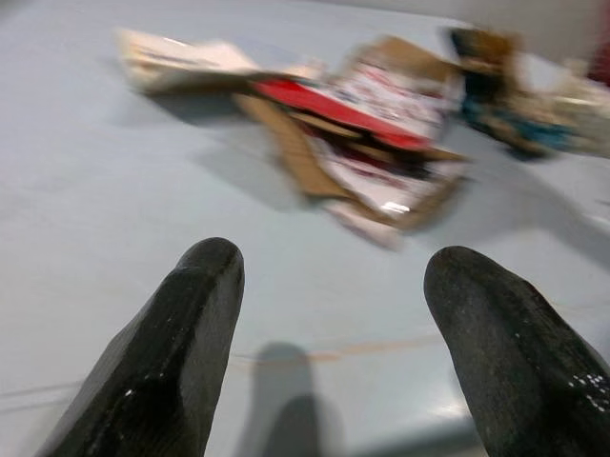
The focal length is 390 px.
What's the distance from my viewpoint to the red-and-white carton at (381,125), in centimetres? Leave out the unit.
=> 24.4
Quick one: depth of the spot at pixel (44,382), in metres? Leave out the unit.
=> 0.109
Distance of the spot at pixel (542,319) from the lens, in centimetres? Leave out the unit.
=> 6.6
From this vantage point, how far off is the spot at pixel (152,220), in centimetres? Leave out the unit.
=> 17.0
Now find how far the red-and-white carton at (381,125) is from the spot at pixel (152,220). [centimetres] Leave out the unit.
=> 15.2
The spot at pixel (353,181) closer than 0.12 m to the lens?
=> no
